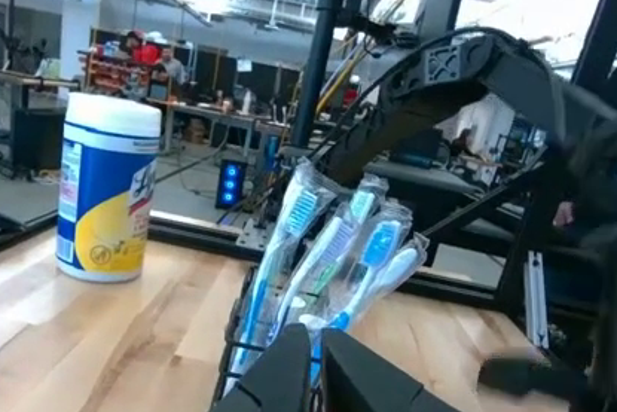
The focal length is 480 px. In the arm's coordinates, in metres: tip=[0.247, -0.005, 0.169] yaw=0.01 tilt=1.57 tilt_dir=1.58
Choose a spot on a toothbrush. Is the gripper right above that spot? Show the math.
Toothbrush: pixel (382, 240)
Spot straight below the gripper: below the image
Error right in the image: about 0.074 m
Error up in the image: about 0.222 m
Image right, in the arm's axes = (cos(yaw), sin(yaw)) = (cos(0.01), sin(0.01)) = (1.000, 0.010)
Image up, in the arm's axes = (-sin(yaw), cos(yaw)) = (-0.010, 1.000)
Move = error right * image right + error up * image up = 0.074 * (1.000, 0.010) + 0.222 * (-0.010, 1.000) = (0.072, 0.223) m
New position = tip + move = (0.247, -0.005) + (0.072, 0.223) = (0.319, 0.218) m
Distance to move = sqrt(0.072^2 + 0.223^2) = 0.234 m
Lined up (within 0.02 m)? 0.234 >= 0.02, so no
